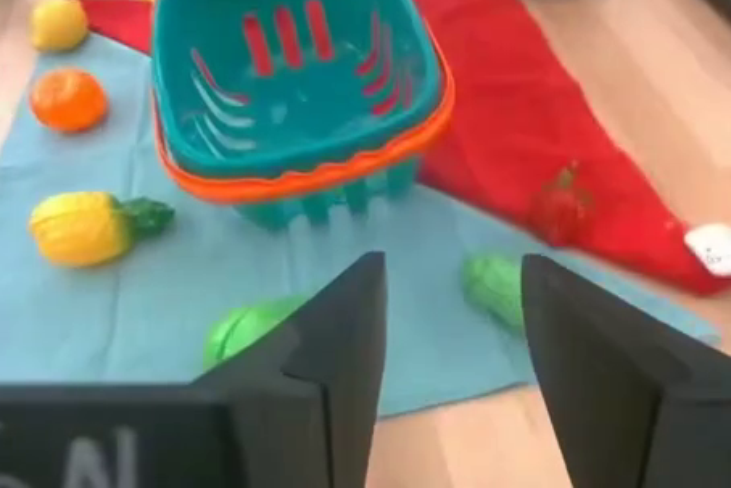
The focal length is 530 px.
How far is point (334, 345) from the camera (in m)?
0.067
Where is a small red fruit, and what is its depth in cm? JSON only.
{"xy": [561, 205], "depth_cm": 32.3}
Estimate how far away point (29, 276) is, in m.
0.346
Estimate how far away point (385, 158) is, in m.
0.278
